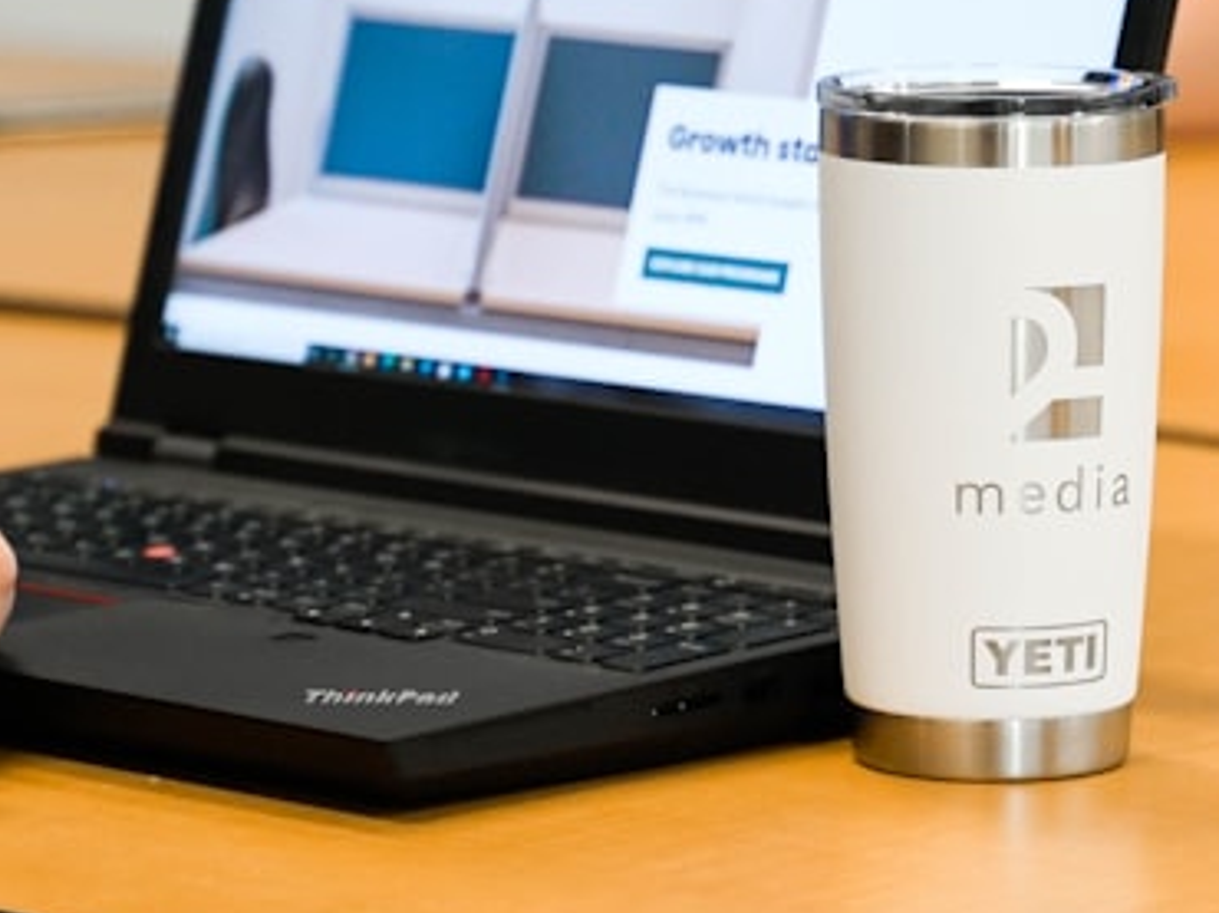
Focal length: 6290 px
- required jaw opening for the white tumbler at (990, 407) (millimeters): 81
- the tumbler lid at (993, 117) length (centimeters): 8.6
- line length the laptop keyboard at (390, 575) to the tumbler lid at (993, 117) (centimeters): 24.7
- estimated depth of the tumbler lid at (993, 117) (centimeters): 157.1
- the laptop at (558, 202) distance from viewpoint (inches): 70.6
